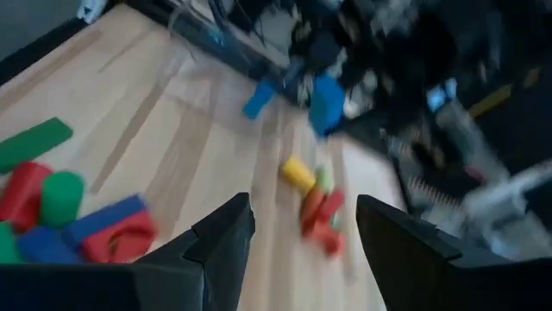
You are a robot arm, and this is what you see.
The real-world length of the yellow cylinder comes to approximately 7 centimetres.
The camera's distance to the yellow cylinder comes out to 48 centimetres.
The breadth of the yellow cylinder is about 4 centimetres.
